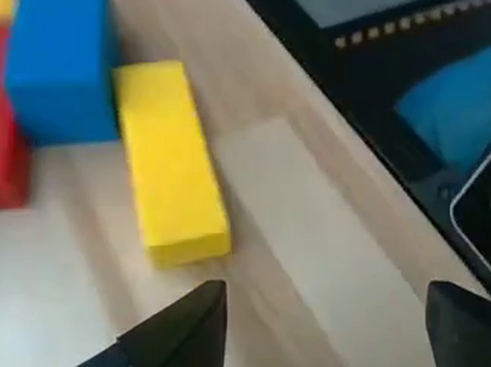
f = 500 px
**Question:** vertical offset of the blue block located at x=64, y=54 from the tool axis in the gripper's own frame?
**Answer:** 52 mm up

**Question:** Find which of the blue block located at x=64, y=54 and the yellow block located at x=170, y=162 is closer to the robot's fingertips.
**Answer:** the yellow block

